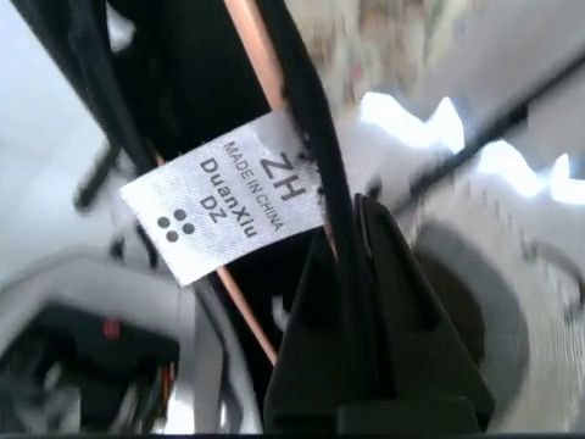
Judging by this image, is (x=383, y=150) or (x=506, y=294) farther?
(x=383, y=150)

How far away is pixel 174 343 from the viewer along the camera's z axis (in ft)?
2.60

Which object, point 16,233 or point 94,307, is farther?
point 16,233

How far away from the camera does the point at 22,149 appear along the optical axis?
1080 millimetres

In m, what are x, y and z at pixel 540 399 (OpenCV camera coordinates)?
(0.473, 0.343, 0.708)

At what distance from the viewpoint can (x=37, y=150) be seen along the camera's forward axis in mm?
1084

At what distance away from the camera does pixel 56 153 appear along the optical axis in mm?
1091

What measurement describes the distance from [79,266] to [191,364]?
29.7 centimetres

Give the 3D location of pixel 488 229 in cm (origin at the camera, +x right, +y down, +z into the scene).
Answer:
(40.5, 2.2, 78.4)

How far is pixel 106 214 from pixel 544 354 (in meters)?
1.08

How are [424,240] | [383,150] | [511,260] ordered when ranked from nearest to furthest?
[511,260] → [424,240] → [383,150]

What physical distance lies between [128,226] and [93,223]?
0.306ft

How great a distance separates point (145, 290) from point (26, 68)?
78.1cm

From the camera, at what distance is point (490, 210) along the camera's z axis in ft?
2.47

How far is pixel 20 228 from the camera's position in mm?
1039

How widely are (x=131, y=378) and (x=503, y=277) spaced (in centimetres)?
80.6

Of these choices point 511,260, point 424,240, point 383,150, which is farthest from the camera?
point 383,150

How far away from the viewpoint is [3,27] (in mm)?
1137

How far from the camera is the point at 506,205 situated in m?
1.23

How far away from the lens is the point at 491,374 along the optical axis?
86.1 cm

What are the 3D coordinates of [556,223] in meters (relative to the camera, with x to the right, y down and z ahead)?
(0.886, 0.015, 1.250)

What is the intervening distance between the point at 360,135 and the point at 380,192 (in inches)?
7.63

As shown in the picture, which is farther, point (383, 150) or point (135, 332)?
point (383, 150)
